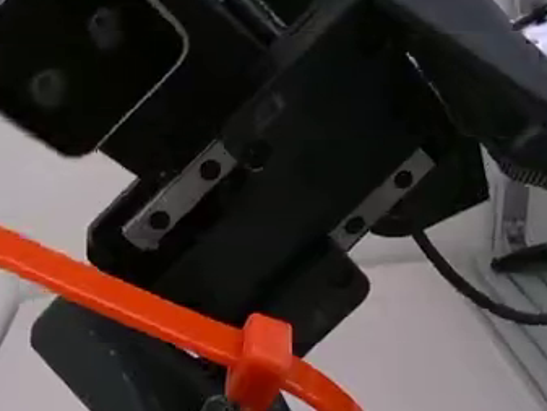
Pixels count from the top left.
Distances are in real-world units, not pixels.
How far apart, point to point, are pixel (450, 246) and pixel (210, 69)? 36.4 inches
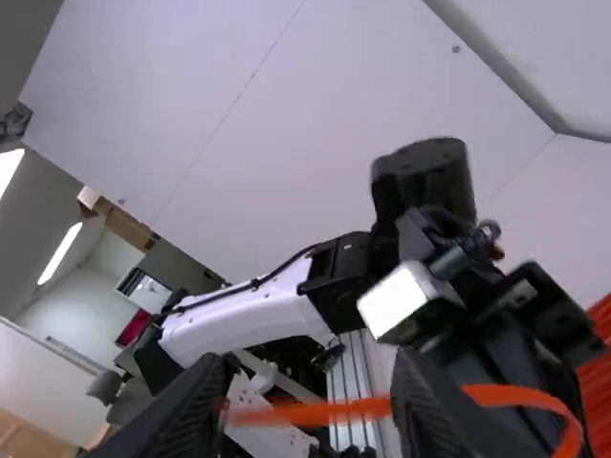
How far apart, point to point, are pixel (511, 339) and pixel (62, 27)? 37.2 inches
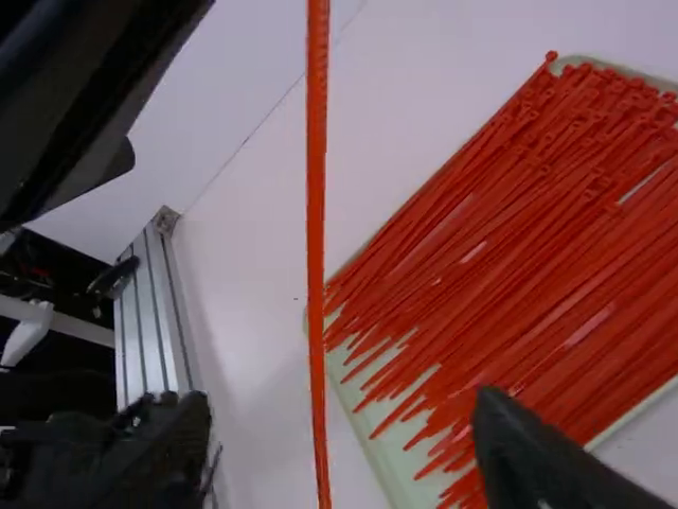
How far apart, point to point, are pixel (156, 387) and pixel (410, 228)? 14.5 inches
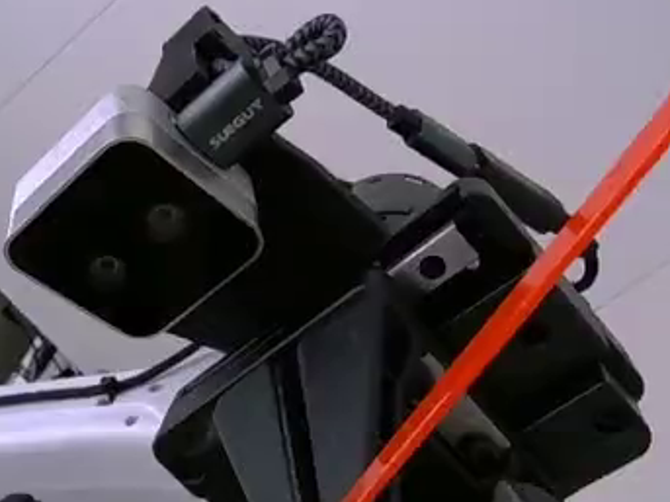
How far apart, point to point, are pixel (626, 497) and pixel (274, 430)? 24.0 inches
